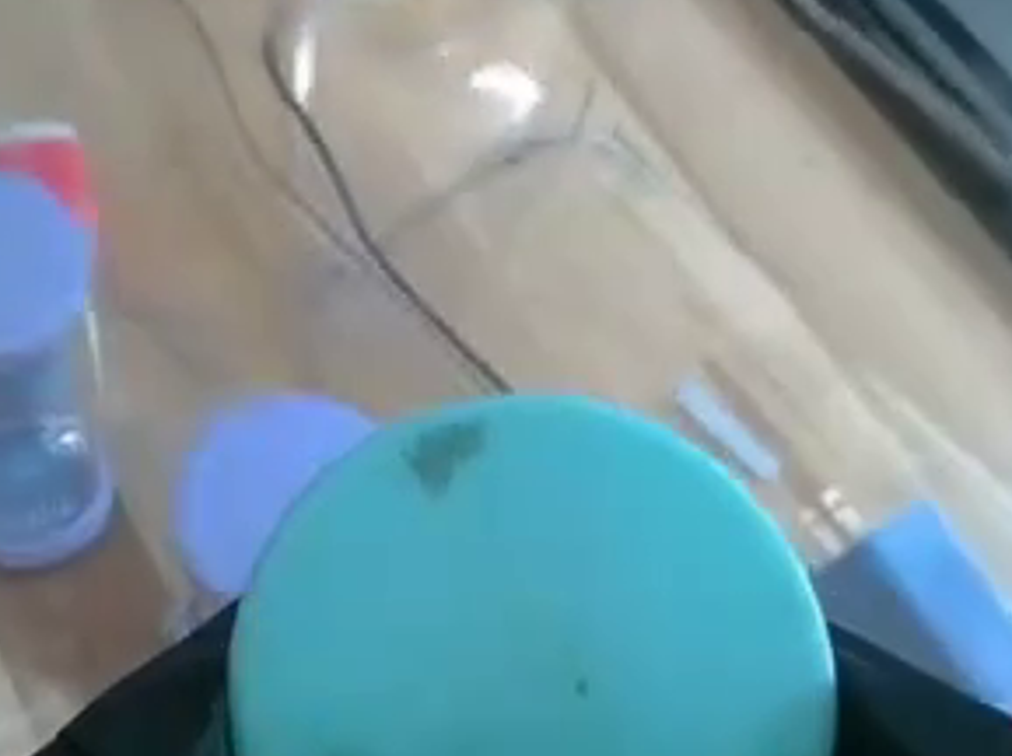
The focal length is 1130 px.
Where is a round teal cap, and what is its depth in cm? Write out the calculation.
Position in the image: (537, 666)
Opposite edges: (232, 700), (831, 700)
Size in pixels = 831 - 232 = 599 px
Physical size ≈ 4.2 cm
Distance = focal length · physical size / size in pixels = 1130 · 4.2 / 599 = 7.9 cm
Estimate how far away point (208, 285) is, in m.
0.34
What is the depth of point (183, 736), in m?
0.07
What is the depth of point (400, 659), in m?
0.08
